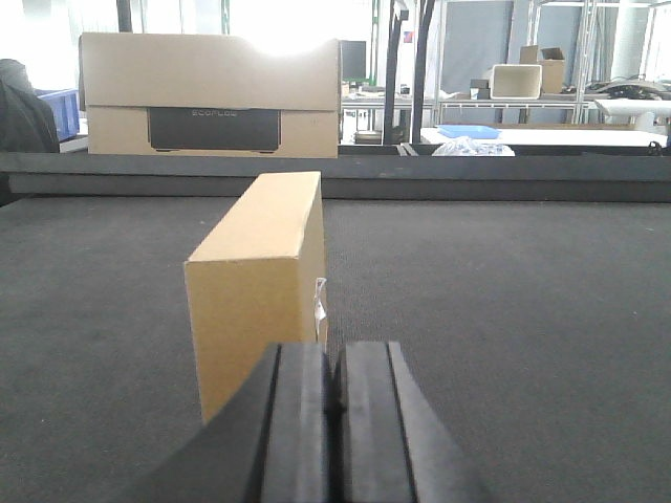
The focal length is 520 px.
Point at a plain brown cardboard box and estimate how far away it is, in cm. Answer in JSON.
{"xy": [136, 72], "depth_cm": 95.9}
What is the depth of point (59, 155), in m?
0.945
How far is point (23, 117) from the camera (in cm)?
117.6
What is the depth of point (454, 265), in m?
0.665
